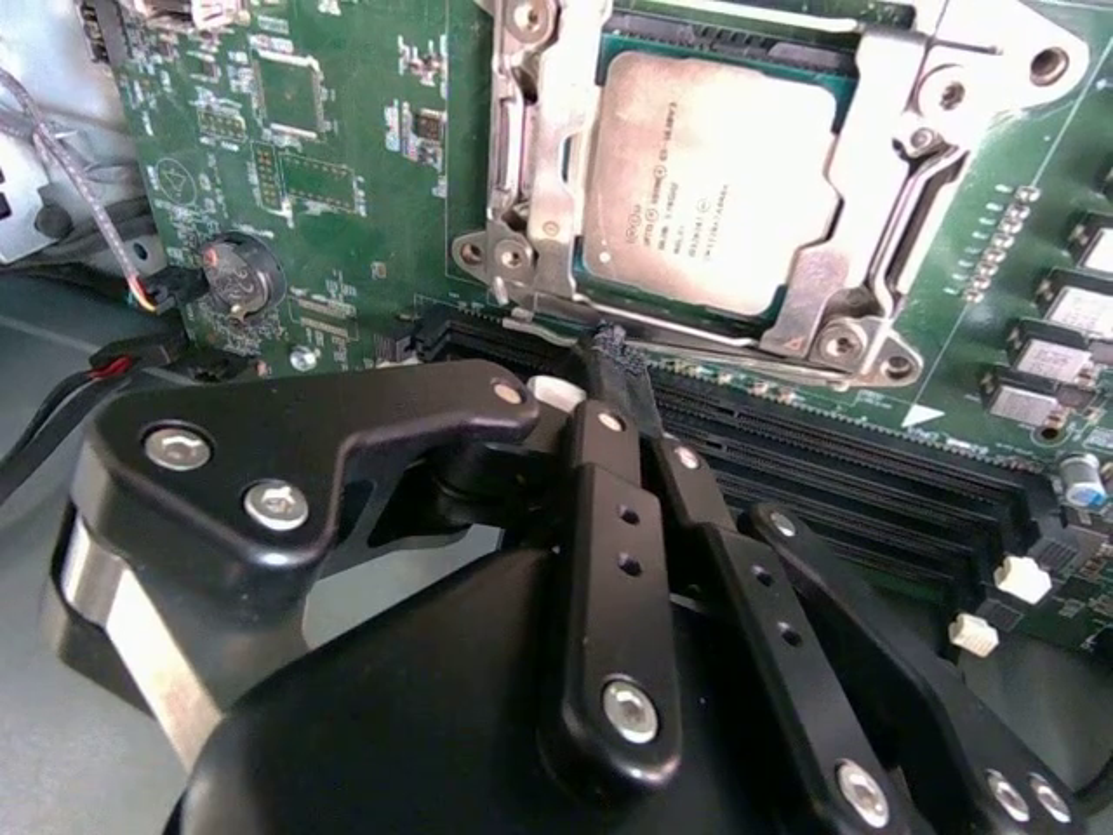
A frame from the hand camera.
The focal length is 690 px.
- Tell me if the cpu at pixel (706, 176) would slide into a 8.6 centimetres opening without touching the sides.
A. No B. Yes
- B
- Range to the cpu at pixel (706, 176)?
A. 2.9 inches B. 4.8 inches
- B
